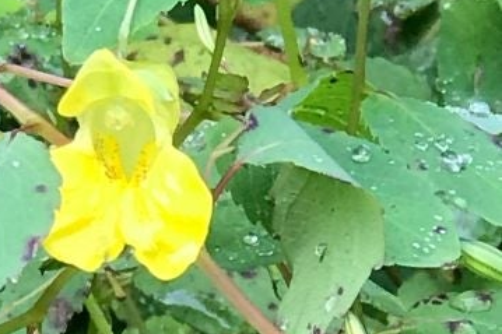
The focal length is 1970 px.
Operator: So how far away from us is the spot at x=116, y=4 in this picture? (Unit: cm) Leave out the unit.
Robot: 32.7
Operator: The flower petal at x=167, y=215 to the yellow flower at x=127, y=171, how far? (Unit: cm) Leave out the unit.
Robot: 1.7
Operator: Work out how far the flower petal at x=167, y=215 is from the camera's viewpoint. (Unit: cm) Leave out the unit.
Robot: 31.2
Operator: Next, the distance between the spot at x=355, y=243 and the spot at x=410, y=136. (Unit: cm) Leave out the unit.
Robot: 4.3
Operator: What is the depth value of the yellow flower at x=127, y=171? (Unit: cm) Leave out the unit.
Robot: 32.6
Operator: Checking: how far is the spot at x=70, y=234 from my camera right now? (Unit: cm) Leave out the unit.
Robot: 31.7
